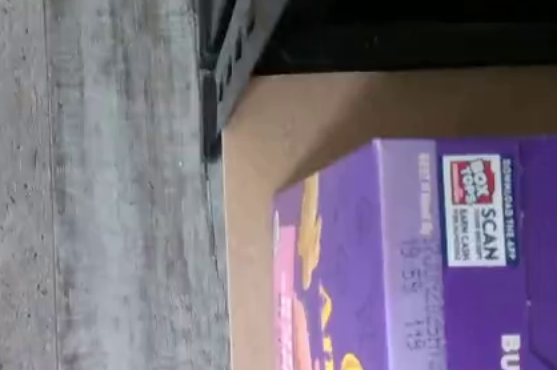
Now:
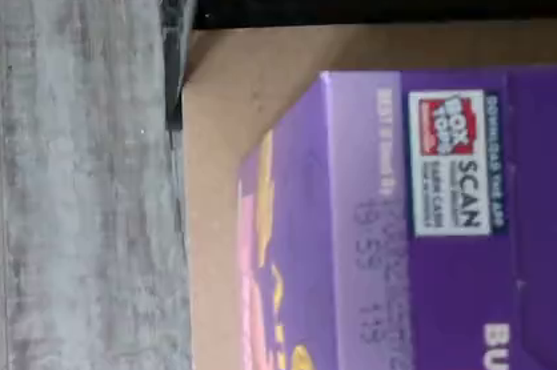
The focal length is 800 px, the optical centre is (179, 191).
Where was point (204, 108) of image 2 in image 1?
[242, 145]
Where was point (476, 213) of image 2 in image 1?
[495, 249]
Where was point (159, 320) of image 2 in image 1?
[195, 335]
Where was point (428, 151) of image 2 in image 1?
[457, 201]
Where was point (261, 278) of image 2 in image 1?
[307, 299]
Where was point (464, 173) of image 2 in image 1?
[485, 218]
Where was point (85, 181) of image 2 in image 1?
[129, 209]
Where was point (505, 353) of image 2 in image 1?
[517, 357]
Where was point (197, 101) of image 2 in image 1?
[236, 139]
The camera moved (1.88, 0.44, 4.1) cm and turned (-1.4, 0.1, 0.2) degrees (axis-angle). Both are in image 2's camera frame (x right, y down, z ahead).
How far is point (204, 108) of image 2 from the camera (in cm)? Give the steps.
In image 1: (242, 145)
Lens distortion: small
With the camera's turn undone = (242, 145) rotated by (1.4, -0.1, -0.2) degrees = (241, 125)
Parallax in x = 241 - 204 = 37 px
Pixels from centre = 241 - 179 = 62 px
Depth = (focal length × move right - pixels from centre × move ahead) / parallax = (800 × 1.88 - 62 × 4.1) / 37 = (1504 - 254.2) / 37 = 1249.8 / 37 = 33.8 cm
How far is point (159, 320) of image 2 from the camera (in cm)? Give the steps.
In image 1: (195, 335)
Lens distortion: small
With the camera's turn undone = (195, 335) rotated by (1.4, -0.1, -0.2) degrees = (194, 315)
Parallax in x = 194 - 159 = 35 px
Pixels from centre = 194 - 179 = 15 px
Depth = (focal length × move right - pixels from centre × move ahead) / parallax = (800 × 1.88 - 15 × 4.1) / 35 = (1504 - 61.5) / 35 = 1442.5 / 35 = 41.2 cm
